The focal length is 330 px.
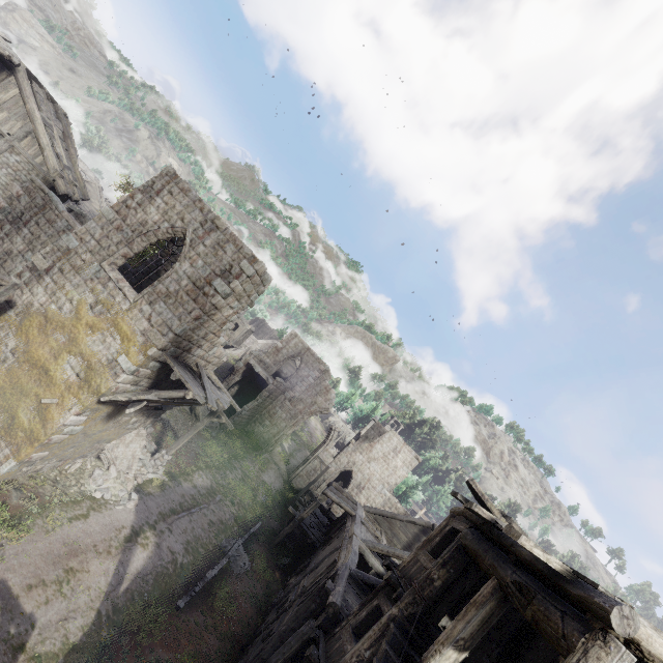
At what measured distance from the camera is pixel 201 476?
20984mm

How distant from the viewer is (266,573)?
1853cm

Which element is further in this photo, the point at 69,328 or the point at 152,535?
the point at 152,535

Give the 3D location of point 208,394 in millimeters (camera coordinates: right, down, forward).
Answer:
(-4863, 2483, 13133)

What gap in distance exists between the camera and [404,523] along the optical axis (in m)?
24.9

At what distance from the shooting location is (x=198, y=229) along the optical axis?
12875 mm

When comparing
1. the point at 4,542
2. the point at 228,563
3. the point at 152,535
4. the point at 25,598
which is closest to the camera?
the point at 25,598

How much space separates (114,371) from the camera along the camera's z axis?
11.5m

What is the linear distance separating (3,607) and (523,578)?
12305mm

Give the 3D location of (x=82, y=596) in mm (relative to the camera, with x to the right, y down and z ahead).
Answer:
(-7662, 8140, 10195)

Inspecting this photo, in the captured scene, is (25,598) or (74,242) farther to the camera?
(74,242)

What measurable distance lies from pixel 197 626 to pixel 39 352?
11.8m

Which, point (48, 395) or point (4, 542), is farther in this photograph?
point (48, 395)

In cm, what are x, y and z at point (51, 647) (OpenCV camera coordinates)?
(-729, 823, 862)

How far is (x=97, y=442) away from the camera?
45.6 ft

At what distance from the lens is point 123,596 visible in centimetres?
1121

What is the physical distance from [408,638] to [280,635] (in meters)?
7.20

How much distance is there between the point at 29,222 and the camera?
1434cm

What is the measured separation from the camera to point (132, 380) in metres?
12.0

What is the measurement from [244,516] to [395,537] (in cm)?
1132

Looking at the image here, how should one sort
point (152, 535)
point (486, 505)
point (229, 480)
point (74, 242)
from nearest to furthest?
point (486, 505) < point (74, 242) < point (152, 535) < point (229, 480)

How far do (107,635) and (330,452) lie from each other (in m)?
24.7

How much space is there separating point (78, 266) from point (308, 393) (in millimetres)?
25612
